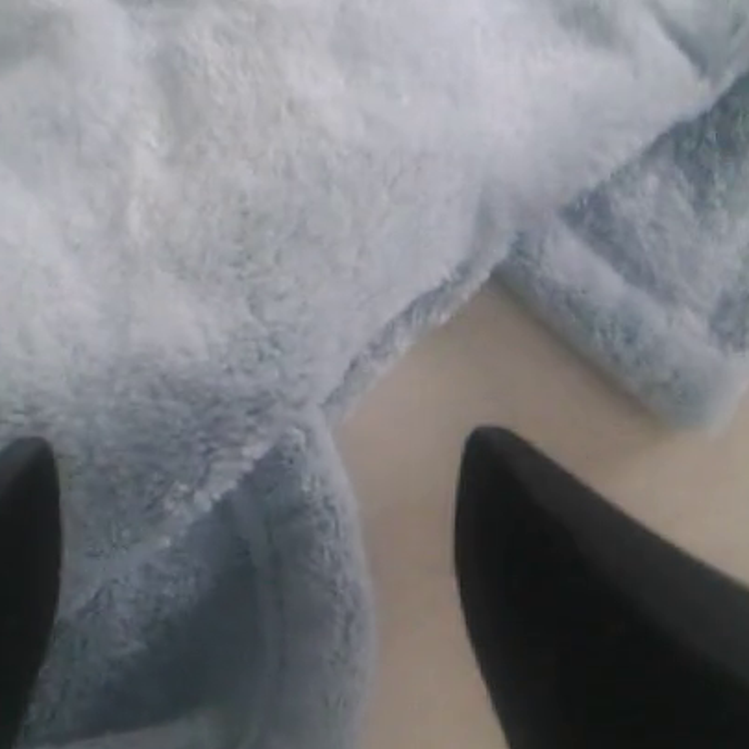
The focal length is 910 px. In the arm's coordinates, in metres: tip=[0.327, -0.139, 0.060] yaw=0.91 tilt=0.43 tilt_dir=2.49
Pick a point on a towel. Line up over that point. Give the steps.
Towel: pixel (110, 178)
Spot straight below the gripper: (265, 490)
Error right in the picture ≈ -0.027 m
Error up in the picture ≈ 0.054 m
Picture right, in the arm's axes = (cos(yaw), sin(yaw)) = (cos(0.91), sin(0.91)) = (0.614, 0.790)
Picture up, in the arm's axes = (-sin(yaw), cos(yaw)) = (-0.790, 0.614)
Move = error right × picture right + error up × picture up = -0.027 × (0.614, 0.790) + 0.054 × (-0.790, 0.614) = (-0.059, 0.012) m
Target = tip + move = (0.327, -0.139) + (-0.059, 0.012) = (0.268, -0.127) m
Length of the move = √((-0.059)² + 0.012²) = 0.060 m
Lined up before the move (within 0.02 m)? 0.060 ≥ 0.02, so no
